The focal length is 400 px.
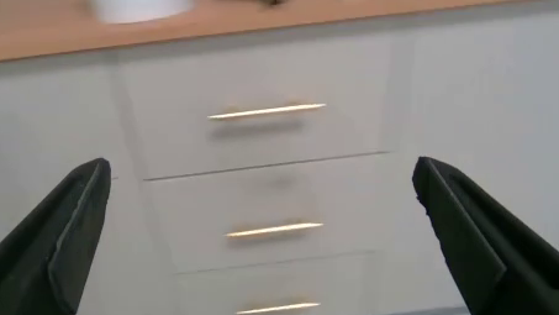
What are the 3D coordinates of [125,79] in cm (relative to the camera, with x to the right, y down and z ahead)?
(-20.8, -10.5, 52.8)

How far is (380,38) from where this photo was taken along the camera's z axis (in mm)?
555

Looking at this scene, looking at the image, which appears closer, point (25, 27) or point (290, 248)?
point (25, 27)

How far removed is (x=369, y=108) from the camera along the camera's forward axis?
615 millimetres

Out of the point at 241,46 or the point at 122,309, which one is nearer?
the point at 241,46

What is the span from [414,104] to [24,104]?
0.555m

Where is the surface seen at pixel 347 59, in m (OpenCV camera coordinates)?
(0.090, -0.131, 0.565)

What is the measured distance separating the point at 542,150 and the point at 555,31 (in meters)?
0.209

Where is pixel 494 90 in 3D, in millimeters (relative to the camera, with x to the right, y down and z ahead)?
(311, -96, 629)

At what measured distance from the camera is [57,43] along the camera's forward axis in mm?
478

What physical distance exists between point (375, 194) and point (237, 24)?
382mm

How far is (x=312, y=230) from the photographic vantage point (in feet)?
2.455

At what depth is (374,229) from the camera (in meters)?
0.768

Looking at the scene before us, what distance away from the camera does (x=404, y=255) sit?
2.701 ft

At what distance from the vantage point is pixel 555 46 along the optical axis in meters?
0.602

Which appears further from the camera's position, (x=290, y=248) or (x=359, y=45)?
(x=290, y=248)

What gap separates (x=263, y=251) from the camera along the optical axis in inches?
29.95

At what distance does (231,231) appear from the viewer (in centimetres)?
72.0

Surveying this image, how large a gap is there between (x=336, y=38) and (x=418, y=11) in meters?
0.105

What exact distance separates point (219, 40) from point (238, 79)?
0.061m

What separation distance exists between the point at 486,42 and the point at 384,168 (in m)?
0.228
